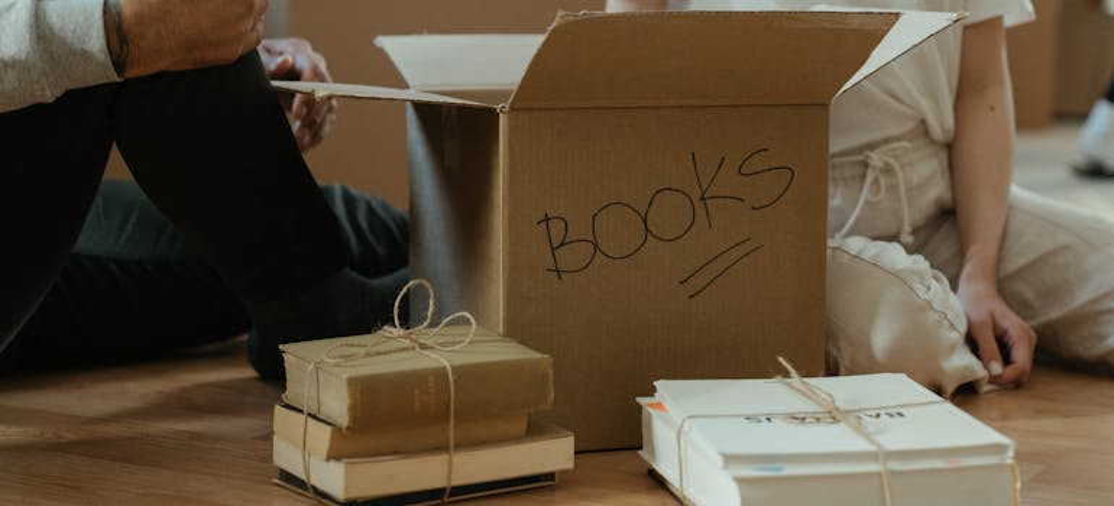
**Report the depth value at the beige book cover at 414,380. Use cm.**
191.1 cm

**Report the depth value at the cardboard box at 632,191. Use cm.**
207.1 cm

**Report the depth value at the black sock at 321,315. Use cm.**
229.6 cm

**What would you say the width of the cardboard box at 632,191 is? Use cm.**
40.6 cm

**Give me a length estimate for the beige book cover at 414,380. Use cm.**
23.4 cm

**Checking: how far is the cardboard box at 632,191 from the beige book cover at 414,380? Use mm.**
306 mm

